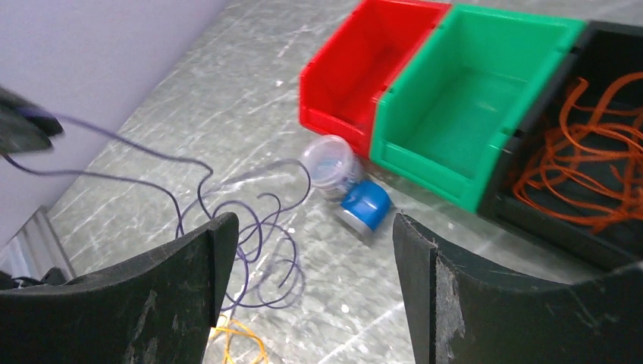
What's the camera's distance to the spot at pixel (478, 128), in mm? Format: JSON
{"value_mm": 351}
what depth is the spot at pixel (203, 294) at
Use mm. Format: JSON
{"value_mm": 110}
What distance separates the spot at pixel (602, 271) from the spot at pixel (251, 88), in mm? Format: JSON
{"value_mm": 510}
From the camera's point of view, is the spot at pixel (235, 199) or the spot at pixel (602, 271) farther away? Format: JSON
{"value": "spot at pixel (235, 199)"}
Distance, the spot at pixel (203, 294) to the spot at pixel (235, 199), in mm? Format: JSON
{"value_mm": 353}
